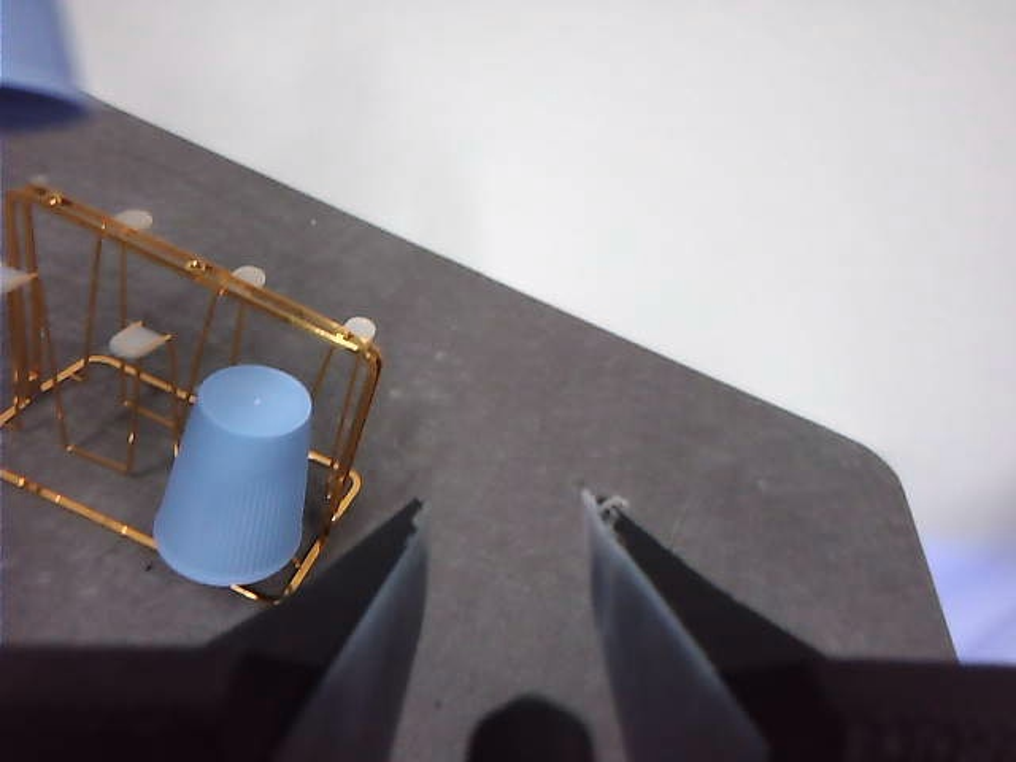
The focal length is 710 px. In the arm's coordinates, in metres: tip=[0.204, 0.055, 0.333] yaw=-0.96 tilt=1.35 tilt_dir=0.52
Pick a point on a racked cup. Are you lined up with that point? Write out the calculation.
Racked cup: pixel (238, 478)
Where the gripper would land if it went straight down: below the picture
Error right in the picture ≈ -0.074 m
Error up in the picture ≈ 0.174 m
Picture right, in the arm's axes = (cos(yaw), sin(yaw)) = (cos(-0.96), sin(-0.96)) = (0.574, -0.819)
Picture up, in the arm's axes = (-sin(yaw), cos(yaw)) = (0.819, 0.574)
Move = error right · picture right + error up · picture up = -0.074 · (0.574, -0.819) + 0.174 · (0.819, 0.574) = (0.100, 0.160) m
New position = tip + move = (0.204, 0.055) + (0.100, 0.160) = (0.304, 0.215) m
Length of the move = √(0.100² + 0.160²) = 0.189 m
Lined up (within 0.02 m)? 0.189 ≥ 0.02, so no
